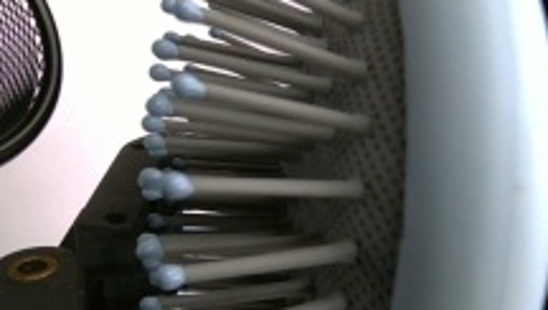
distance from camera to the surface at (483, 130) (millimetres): 61
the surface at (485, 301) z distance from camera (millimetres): 61
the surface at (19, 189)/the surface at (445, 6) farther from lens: surface at (19, 189)
